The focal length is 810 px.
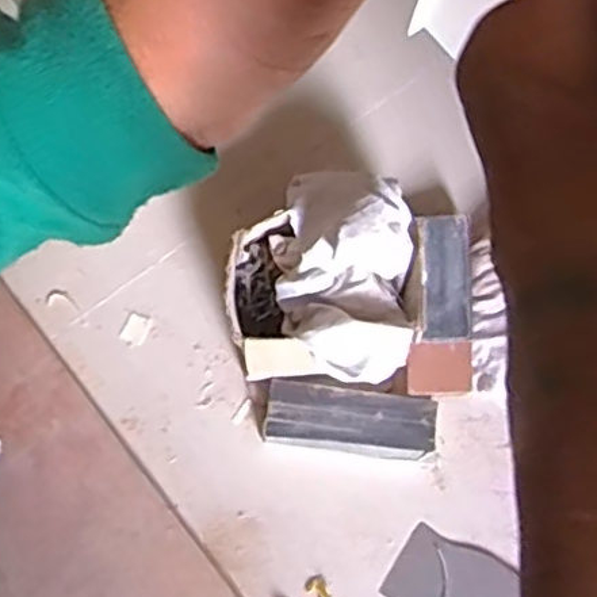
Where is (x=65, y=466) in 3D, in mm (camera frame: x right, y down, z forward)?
(-184, 133, 634)

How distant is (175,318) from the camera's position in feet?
2.230

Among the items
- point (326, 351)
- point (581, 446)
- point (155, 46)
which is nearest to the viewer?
point (581, 446)

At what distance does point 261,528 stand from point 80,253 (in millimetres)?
272

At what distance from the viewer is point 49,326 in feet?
2.194

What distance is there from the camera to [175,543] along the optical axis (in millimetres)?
626

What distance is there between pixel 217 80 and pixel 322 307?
16.99 inches

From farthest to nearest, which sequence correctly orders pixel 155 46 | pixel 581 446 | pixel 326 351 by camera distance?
1. pixel 326 351
2. pixel 155 46
3. pixel 581 446

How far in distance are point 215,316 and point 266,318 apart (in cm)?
5.9

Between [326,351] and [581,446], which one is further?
[326,351]

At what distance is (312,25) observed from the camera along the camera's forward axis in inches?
7.69

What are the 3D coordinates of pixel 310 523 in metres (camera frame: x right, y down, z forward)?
(0.010, 0.181, 0.656)

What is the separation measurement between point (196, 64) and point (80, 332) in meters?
0.510

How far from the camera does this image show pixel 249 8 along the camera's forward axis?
188 mm

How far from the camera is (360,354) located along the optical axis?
2.004ft

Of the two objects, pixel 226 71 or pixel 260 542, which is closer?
pixel 226 71

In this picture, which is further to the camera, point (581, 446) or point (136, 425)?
point (136, 425)

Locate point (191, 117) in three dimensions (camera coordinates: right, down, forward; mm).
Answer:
(-27, -46, 207)

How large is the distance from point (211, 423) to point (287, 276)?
5.49 inches

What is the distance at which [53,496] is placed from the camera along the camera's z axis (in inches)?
24.67

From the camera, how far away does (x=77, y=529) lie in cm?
62.0

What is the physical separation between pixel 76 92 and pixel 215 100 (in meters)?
0.034

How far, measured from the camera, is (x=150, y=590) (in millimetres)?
617
